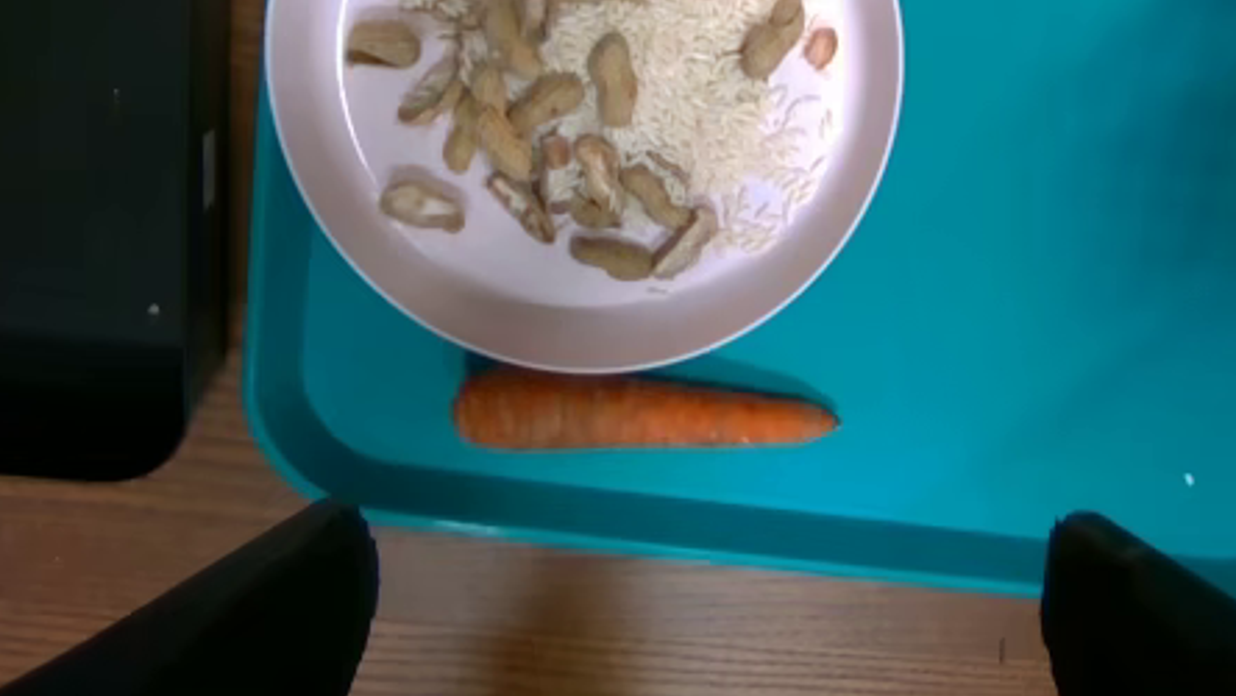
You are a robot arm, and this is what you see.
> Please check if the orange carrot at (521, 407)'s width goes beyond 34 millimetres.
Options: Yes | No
No
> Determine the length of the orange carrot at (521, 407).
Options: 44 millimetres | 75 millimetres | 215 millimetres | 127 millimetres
127 millimetres
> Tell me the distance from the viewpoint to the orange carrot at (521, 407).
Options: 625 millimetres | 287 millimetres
287 millimetres
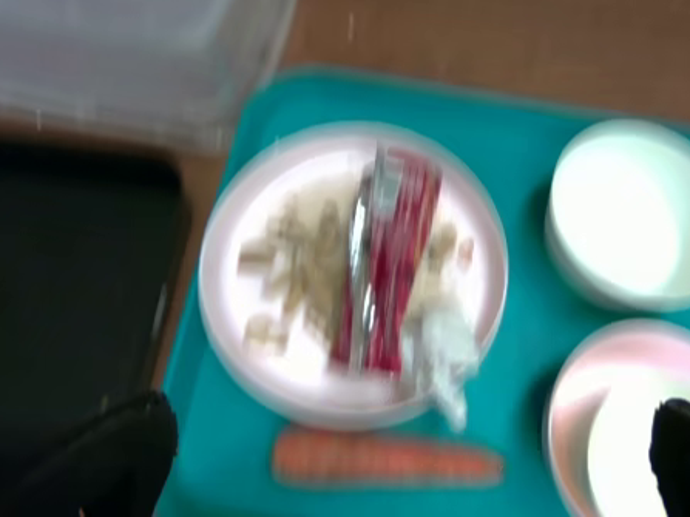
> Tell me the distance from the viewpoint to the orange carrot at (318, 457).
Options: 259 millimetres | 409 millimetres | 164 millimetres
259 millimetres
